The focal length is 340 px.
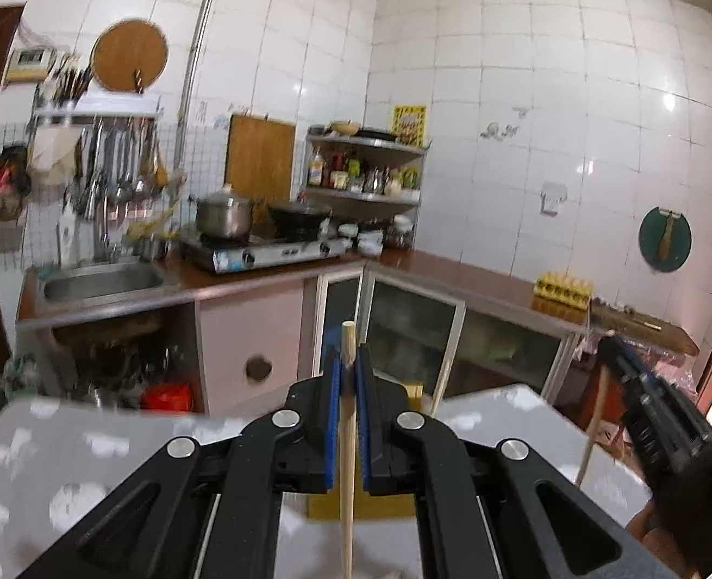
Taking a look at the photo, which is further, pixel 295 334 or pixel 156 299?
pixel 295 334

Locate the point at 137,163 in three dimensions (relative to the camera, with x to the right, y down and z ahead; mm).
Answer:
(-929, -527, 1139)

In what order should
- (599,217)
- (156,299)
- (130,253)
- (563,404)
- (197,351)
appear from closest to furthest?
(156,299)
(197,351)
(130,253)
(599,217)
(563,404)

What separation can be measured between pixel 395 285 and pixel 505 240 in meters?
0.728

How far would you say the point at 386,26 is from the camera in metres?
1.924

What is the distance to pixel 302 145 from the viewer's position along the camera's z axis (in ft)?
6.157

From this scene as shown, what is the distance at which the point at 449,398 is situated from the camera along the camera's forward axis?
1.560 metres

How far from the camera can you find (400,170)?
2.058 metres

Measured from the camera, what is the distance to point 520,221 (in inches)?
67.05

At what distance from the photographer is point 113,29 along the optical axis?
79.4cm

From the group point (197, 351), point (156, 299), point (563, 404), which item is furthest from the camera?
point (563, 404)

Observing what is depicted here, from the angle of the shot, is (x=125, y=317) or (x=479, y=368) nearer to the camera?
(x=125, y=317)

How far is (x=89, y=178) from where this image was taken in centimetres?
97.8

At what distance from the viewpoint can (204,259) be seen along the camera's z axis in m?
1.160

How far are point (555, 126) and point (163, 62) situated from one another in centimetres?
200.3

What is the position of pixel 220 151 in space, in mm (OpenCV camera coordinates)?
(-674, -680, 1478)

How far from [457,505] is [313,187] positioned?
2018 mm

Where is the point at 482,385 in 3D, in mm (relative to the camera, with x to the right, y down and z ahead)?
(592, 452, 1458)

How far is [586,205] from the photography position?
1445 millimetres

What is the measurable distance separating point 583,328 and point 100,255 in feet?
6.512

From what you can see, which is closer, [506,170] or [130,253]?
[130,253]

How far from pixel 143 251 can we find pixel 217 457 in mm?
1469

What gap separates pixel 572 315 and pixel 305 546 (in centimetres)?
136.4
